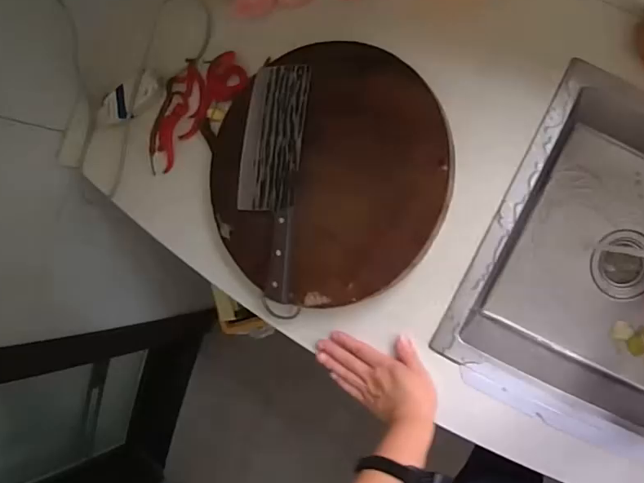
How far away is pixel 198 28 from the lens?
2.453 ft

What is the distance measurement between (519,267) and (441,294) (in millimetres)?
205

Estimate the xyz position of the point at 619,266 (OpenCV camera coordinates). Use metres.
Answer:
(0.465, 0.049, 0.698)

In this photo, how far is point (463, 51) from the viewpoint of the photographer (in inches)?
23.95

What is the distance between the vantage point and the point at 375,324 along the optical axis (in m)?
0.64

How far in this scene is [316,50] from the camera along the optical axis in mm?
644

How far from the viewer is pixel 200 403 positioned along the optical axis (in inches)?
65.56

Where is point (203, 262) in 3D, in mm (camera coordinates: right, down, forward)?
(-182, 34, 753)

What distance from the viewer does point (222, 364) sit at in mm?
1611

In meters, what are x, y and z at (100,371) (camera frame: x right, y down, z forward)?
(-0.728, 0.417, 1.460)

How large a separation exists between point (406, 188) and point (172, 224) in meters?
0.39

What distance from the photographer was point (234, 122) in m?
0.68

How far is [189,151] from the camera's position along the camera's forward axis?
75.8cm

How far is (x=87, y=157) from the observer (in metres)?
0.83
